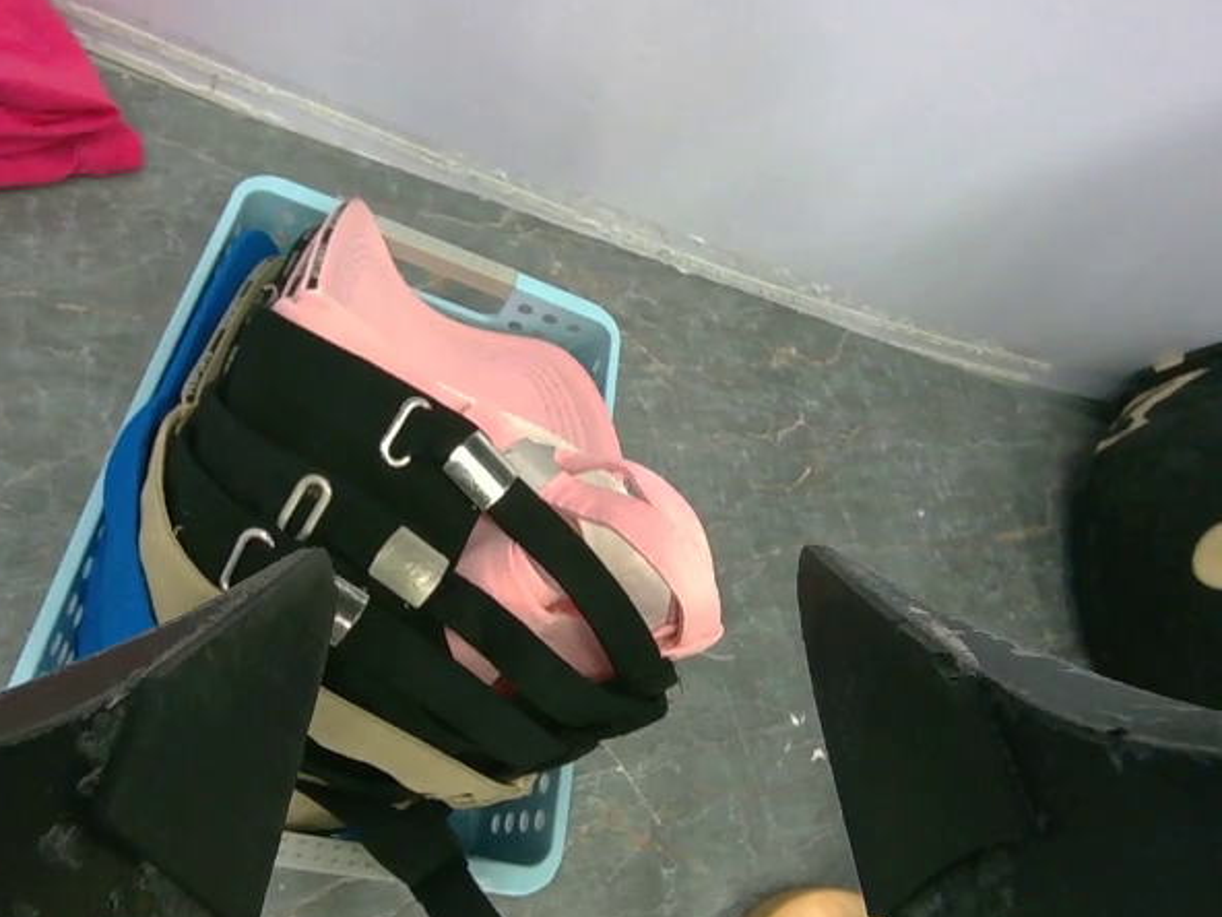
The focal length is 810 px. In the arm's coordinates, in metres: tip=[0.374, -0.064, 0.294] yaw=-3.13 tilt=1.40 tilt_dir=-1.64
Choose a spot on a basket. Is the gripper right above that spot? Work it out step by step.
Basket: pixel (512, 839)
Spot straight below the gripper: (399, 700)
Error right in the image ≈ 0.075 m
Error up in the image ≈ -0.032 m
Image right, in the arm's axes = (cos(yaw), sin(yaw)) = (cos(-3.13), sin(-3.13)) = (-1.000, -0.012)
Image up, in the arm's axes = (-sin(yaw), cos(yaw)) = (0.012, -1.000)
Move = error right × image right + error up × image up = 0.075 × (-1.000, -0.012) + (-0.032) × (0.012, -1.000) = (-0.075, 0.031) m
New position = tip + move = (0.374, -0.064) + (-0.075, 0.031) = (0.299, -0.033) m
Distance to move = √((-0.075)² + 0.031²) = 0.081 m
Lined up (within 0.02 m)? 0.081 ≥ 0.02, so no
